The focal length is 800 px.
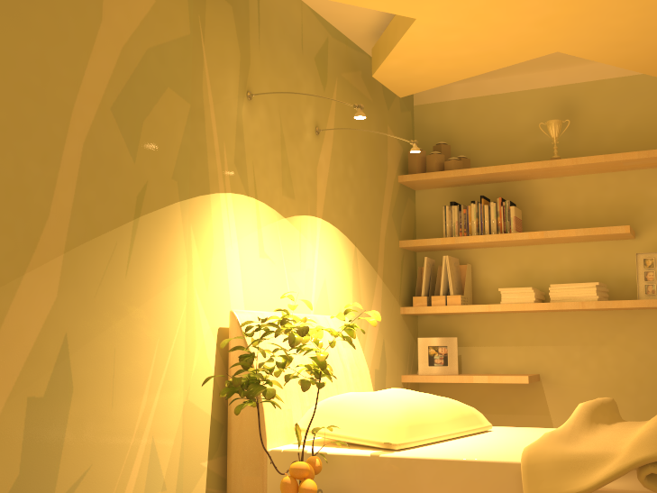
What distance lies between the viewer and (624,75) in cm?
460

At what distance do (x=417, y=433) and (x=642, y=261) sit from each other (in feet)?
6.76

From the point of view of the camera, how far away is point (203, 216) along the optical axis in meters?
3.01

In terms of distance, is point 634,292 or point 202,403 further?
point 634,292

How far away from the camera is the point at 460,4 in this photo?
328cm

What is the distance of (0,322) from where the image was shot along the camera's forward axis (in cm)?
216

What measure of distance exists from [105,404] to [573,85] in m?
3.43

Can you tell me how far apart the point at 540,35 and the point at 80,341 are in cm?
243

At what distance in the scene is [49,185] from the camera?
2340 millimetres

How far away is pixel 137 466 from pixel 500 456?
46.4 inches

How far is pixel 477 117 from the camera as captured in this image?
4.98 m

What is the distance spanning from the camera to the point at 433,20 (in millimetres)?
3450

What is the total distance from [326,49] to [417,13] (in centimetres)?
77

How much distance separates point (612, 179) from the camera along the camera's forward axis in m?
4.57

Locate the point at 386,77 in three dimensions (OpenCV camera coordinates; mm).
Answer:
(305, -894, 4192)

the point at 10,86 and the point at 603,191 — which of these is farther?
the point at 603,191

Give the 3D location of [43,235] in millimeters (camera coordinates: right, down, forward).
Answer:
(-808, -31, 2312)

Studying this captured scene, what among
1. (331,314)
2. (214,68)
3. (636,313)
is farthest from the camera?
(636,313)

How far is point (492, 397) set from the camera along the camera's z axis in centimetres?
475

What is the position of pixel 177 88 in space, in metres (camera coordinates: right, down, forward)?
(-0.54, -0.57, 2.91)

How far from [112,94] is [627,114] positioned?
3.15 metres

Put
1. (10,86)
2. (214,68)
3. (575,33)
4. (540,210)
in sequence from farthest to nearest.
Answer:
(540,210) → (575,33) → (214,68) → (10,86)

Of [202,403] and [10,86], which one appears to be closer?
[10,86]
